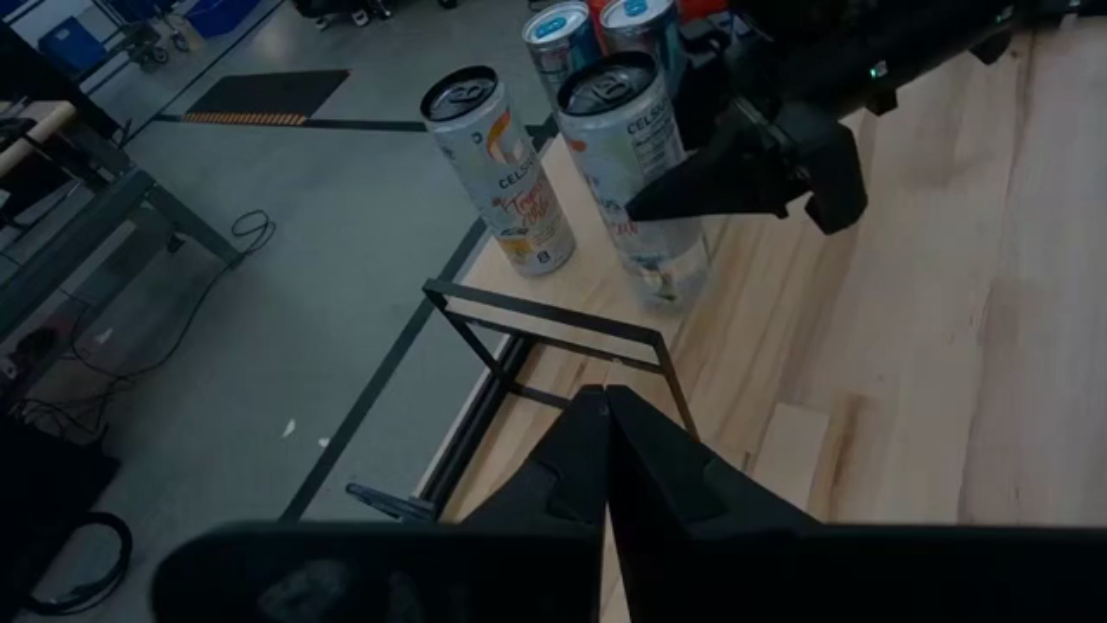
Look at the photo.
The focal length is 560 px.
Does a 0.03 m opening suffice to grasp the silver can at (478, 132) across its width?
no
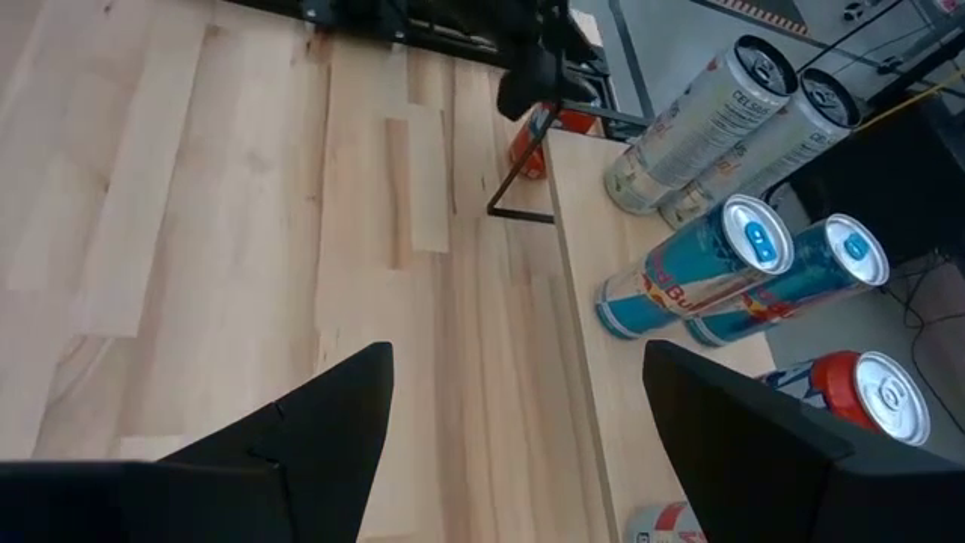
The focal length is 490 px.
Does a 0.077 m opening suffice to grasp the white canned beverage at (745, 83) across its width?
yes
